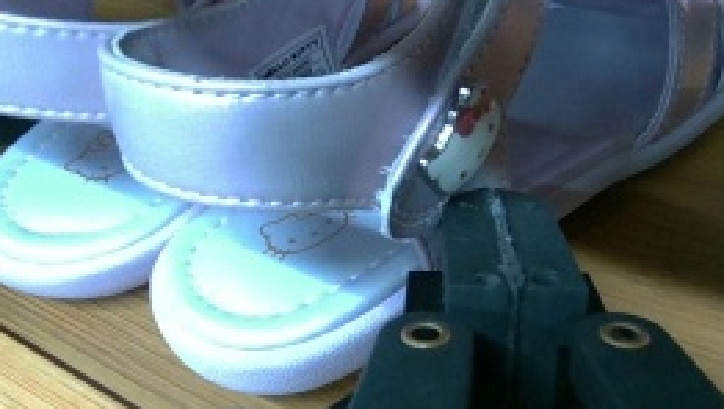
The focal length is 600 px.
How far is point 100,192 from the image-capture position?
14.0 cm

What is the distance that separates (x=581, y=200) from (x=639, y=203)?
16 mm

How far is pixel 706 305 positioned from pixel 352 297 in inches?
2.71

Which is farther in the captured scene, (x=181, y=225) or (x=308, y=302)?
(x=181, y=225)

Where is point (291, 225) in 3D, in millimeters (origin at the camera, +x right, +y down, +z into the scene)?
(-14, 4, 124)

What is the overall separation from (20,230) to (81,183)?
0.61 inches

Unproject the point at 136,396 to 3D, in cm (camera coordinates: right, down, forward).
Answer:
(-4.0, 3.5, 11.4)

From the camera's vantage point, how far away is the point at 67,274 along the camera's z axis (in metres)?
0.13

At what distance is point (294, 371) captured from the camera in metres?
0.10

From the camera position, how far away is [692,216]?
0.13 metres

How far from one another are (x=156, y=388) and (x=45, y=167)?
6.4 centimetres

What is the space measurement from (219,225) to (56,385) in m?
0.04

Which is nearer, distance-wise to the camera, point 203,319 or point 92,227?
point 203,319

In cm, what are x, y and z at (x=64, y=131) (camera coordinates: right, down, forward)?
(-7.2, -1.8, 15.6)

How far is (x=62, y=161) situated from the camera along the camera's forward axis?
14.8 cm

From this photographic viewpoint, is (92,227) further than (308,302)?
Yes

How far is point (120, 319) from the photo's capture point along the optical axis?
12.8 centimetres

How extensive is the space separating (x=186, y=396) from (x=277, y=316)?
0.082 feet

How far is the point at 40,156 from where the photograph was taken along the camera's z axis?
0.15m

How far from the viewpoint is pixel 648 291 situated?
11.3 centimetres

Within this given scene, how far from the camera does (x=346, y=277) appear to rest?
105 millimetres
